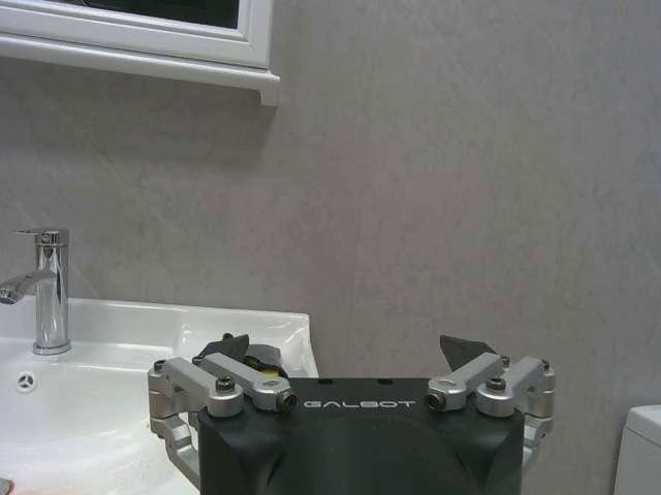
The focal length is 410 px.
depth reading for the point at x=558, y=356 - 819 millimetres
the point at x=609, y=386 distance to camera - 838 millimetres
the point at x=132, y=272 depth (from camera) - 700 millimetres
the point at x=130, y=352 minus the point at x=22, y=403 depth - 92 millimetres
